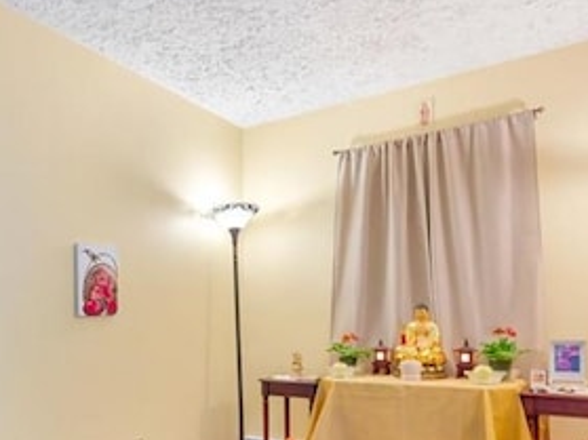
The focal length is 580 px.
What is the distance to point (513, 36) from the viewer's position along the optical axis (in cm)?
321

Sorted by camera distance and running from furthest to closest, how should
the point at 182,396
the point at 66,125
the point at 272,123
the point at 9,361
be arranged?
the point at 272,123
the point at 182,396
the point at 66,125
the point at 9,361

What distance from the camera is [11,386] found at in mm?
2135

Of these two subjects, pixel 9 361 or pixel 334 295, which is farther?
pixel 334 295

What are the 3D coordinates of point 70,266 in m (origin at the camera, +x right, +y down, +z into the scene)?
(-1.01, 0.20, 2.51)

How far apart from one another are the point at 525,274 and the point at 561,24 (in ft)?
3.79

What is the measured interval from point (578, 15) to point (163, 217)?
2.11m

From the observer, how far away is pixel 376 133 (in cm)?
373

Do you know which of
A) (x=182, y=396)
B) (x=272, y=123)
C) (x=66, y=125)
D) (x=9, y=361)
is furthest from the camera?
(x=272, y=123)

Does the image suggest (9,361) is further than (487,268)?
No

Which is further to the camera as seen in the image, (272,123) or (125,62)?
(272,123)

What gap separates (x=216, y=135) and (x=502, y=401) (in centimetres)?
222

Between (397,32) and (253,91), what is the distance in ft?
2.82

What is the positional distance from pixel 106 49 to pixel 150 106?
0.44 m

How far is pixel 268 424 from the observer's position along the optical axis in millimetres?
3414

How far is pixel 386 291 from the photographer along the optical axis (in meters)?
3.45

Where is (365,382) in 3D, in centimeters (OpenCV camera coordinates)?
(34, 81, 296)

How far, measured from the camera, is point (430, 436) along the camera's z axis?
2810 mm

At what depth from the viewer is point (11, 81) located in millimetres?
2352

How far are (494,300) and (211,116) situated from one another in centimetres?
194

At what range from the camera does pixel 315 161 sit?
3867 mm

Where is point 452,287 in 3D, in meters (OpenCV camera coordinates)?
(0.80, 0.38, 3.33)

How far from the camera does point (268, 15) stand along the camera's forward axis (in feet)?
8.96
